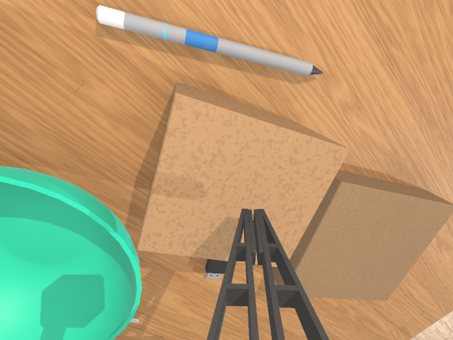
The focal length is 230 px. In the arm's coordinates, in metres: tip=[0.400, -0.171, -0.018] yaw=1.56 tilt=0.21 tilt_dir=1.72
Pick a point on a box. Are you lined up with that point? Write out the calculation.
Box: pixel (232, 176)
Where the gripper would land: (246, 203)
Error right in the picture: about -0.008 m
Error up in the picture: about 0.017 m
Picture right, in the arm's axes = (cos(yaw), sin(yaw)) = (cos(1.56), sin(1.56)) = (0.011, 1.000)
Picture up, in the arm's axes = (-sin(yaw), cos(yaw)) = (-1.000, 0.011)
Move = error right * picture right + error up * picture up = -0.008 * (0.011, 1.000) + 0.017 * (-1.000, 0.011) = (-0.017, -0.008) m
New position = tip + move = (0.400, -0.171) + (-0.017, -0.008) = (0.383, -0.179) m
Length of the move = sqrt((-0.017)^2 + (-0.008)^2) = 0.019 m
Lined up (within 0.02 m)? 0.019 < 0.02, so yes
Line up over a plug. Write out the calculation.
Plug: pixel (215, 268)
Where the gripper would land: (246, 203)
Error right in the picture: about -0.011 m
Error up in the picture: about -0.109 m
Picture right, in the arm's axes = (cos(yaw), sin(yaw)) = (cos(1.56), sin(1.56)) = (0.011, 1.000)
Picture up, in the arm's axes = (-sin(yaw), cos(yaw)) = (-1.000, 0.011)
Move = error right * picture right + error up * picture up = -0.011 * (0.011, 1.000) + (-0.109) * (-1.000, 0.011) = (0.109, -0.012) m
New position = tip + move = (0.400, -0.171) + (0.109, -0.012) = (0.509, -0.183) m
Length of the move = sqrt(0.109^2 + (-0.012)^2) = 0.110 m
Already lined up (within 0.02 m)? 0.110 >= 0.02, so no
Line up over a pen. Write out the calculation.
Pen: pixel (202, 41)
Where the gripper would land: (246, 203)
Error right in the picture: about -0.015 m
Error up in the picture: about 0.080 m
Picture right, in the arm's axes = (cos(yaw), sin(yaw)) = (cos(1.56), sin(1.56)) = (0.011, 1.000)
Picture up, in the arm's axes = (-sin(yaw), cos(yaw)) = (-1.000, 0.011)
Move = error right * picture right + error up * picture up = -0.015 * (0.011, 1.000) + 0.080 * (-1.000, 0.011) = (-0.080, -0.014) m
New position = tip + move = (0.400, -0.171) + (-0.080, -0.014) = (0.320, -0.185) m
Length of the move = sqrt((-0.080)^2 + (-0.014)^2) = 0.081 m
Already lined up (within 0.02 m)? 0.081 >= 0.02, so no
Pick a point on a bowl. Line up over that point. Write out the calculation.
Bowl: pixel (62, 262)
Where the gripper would land: (246, 203)
Error right in the picture: about -0.137 m
Error up in the picture: about -0.081 m
Picture right, in the arm's axes = (cos(yaw), sin(yaw)) = (cos(1.56), sin(1.56)) = (0.011, 1.000)
Picture up, in the arm's axes = (-sin(yaw), cos(yaw)) = (-1.000, 0.011)
Move = error right * picture right + error up * picture up = -0.137 * (0.011, 1.000) + (-0.081) * (-1.000, 0.011) = (0.079, -0.138) m
New position = tip + move = (0.400, -0.171) + (0.079, -0.138) = (0.479, -0.309) m
Length of the move = sqrt(0.079^2 + (-0.138)^2) = 0.159 m
Already lined up (within 0.02 m)? 0.159 >= 0.02, so no
